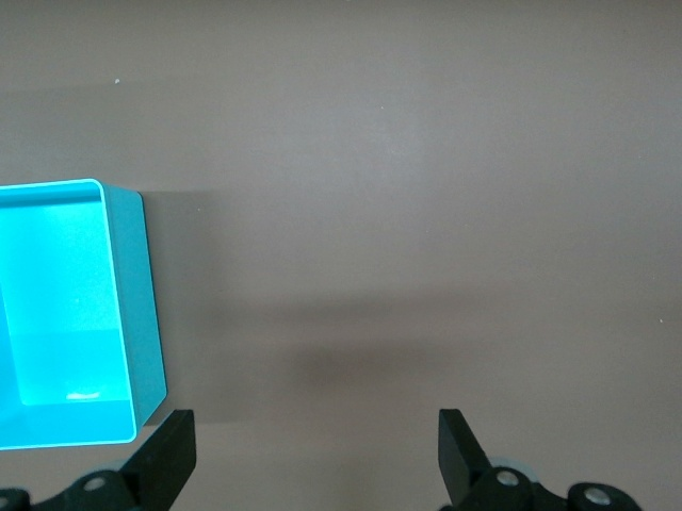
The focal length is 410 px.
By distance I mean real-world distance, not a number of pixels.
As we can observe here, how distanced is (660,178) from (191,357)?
2.254ft

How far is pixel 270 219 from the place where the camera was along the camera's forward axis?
56.5 centimetres

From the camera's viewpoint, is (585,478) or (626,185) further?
(585,478)

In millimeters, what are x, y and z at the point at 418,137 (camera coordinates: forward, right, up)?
(544, 98, 161)

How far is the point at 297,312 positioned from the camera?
0.58m

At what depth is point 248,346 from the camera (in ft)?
1.94

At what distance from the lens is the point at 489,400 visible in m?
0.59

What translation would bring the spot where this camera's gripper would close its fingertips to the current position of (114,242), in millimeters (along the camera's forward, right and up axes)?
(315, -258, 83)

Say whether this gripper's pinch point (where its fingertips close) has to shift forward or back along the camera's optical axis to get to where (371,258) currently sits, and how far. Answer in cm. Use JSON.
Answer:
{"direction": "forward", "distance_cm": 40.3}

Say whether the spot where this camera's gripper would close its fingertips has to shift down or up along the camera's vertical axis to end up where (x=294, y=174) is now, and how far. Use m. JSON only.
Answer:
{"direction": "up", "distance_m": 0.178}

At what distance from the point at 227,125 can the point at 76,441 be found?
447mm

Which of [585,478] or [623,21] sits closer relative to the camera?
[623,21]

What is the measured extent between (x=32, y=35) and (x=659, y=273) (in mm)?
897

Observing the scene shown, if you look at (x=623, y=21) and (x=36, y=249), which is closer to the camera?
(x=623, y=21)

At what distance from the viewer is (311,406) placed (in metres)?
0.60

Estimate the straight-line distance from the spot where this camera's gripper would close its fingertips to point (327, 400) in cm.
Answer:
45.6

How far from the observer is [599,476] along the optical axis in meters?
0.60

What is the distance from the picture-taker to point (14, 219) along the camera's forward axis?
0.57 metres

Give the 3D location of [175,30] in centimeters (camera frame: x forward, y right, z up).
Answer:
(53.6, -22.1, 30.1)

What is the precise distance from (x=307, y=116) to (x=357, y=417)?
42.8cm

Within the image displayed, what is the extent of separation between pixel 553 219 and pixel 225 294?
46.1 centimetres

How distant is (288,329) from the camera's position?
1.919 ft

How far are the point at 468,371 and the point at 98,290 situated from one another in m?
0.54

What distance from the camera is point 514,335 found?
57.5cm

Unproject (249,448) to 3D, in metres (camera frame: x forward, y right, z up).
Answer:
(0.611, -0.140, -0.281)
